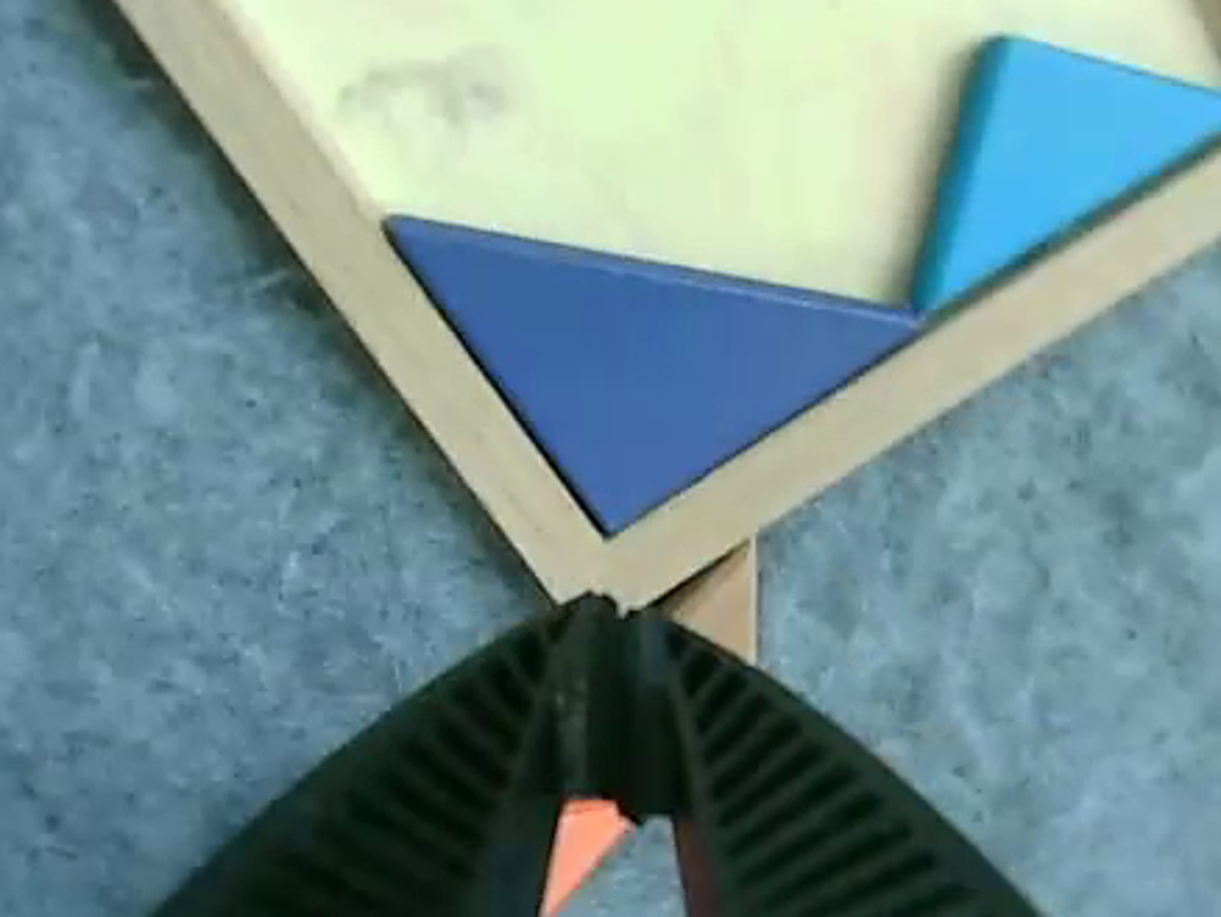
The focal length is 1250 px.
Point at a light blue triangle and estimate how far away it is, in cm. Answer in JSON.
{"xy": [1046, 149], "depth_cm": 16.0}
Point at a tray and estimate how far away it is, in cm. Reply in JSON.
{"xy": [199, 40], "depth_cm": 14.2}
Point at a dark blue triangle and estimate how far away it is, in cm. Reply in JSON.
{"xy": [645, 366], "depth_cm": 15.8}
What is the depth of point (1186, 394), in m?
0.173
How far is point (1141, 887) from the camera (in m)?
0.191
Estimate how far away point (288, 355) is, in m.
0.159
